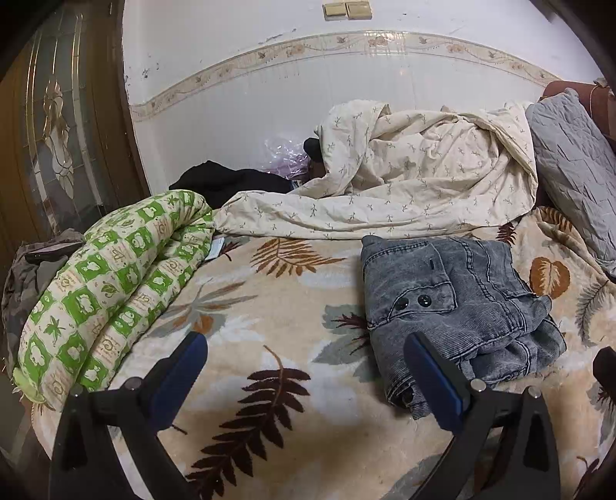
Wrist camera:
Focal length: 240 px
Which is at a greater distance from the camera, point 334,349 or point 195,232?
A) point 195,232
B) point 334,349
A) point 195,232
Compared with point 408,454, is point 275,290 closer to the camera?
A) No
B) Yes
A) No
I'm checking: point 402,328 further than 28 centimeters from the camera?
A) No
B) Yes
A) No
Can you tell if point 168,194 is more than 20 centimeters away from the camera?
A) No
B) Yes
B) Yes
